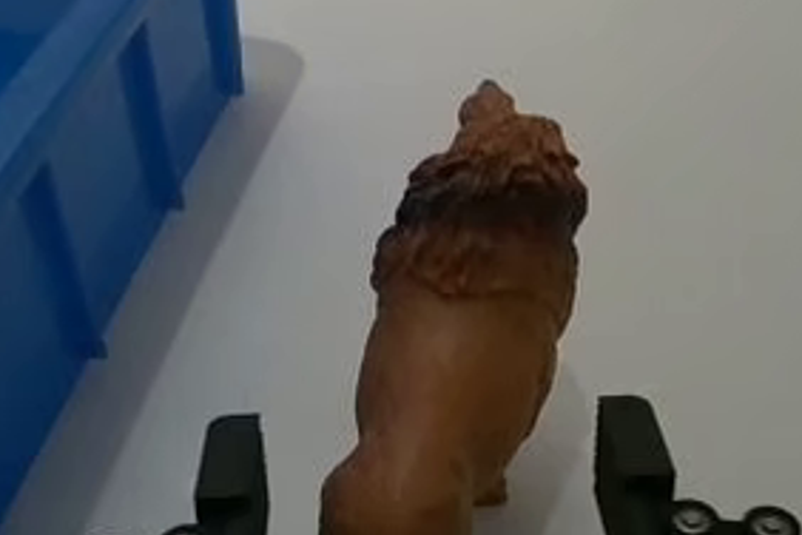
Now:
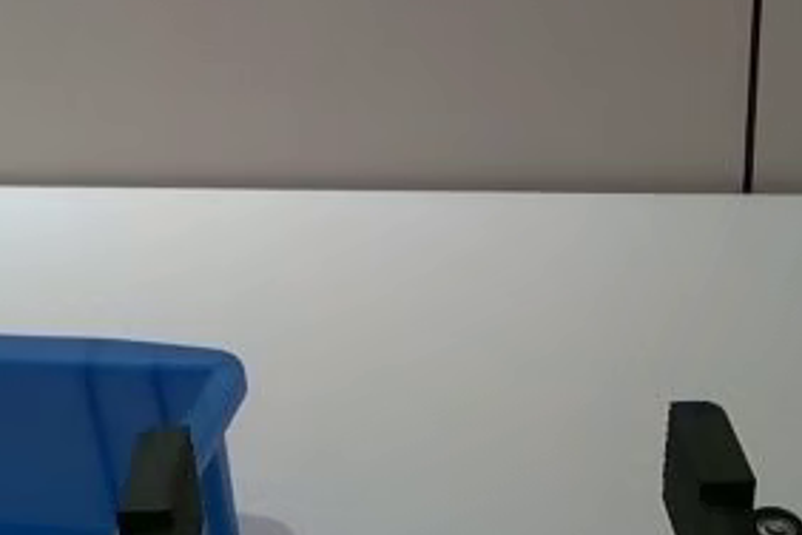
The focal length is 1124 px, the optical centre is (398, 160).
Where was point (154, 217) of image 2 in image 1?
out of view
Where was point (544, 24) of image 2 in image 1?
out of view
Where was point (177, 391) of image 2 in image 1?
out of view
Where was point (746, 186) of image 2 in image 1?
out of view
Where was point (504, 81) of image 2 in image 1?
out of view
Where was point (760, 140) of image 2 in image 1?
out of view
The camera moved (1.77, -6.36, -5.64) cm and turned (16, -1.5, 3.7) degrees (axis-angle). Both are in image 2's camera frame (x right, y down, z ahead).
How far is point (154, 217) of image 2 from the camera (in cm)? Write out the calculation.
Match in image 1: out of view, so can't triangulate
Estimated depth ≈ 61.0 cm
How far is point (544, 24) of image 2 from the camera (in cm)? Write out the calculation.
Match in image 1: out of view, so can't triangulate
Estimated depth ≈ 57.6 cm
